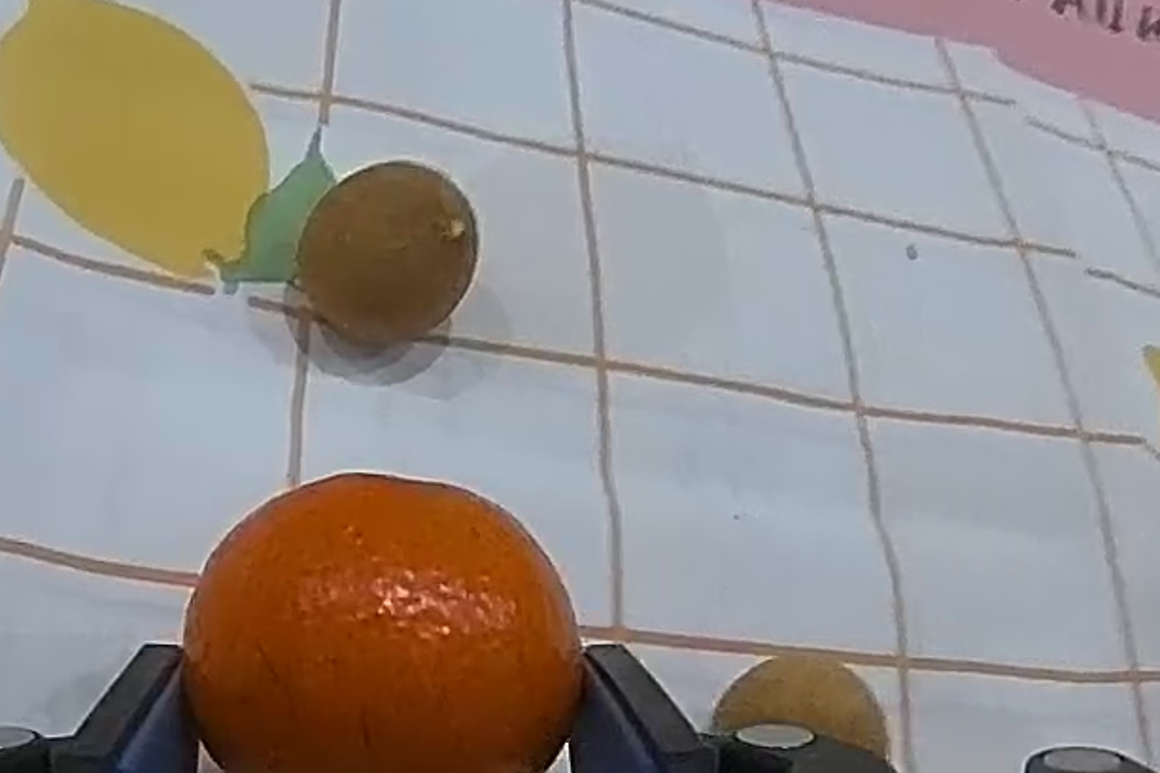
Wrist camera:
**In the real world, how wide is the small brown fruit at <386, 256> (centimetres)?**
2.6 cm

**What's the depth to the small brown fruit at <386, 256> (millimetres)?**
207 mm

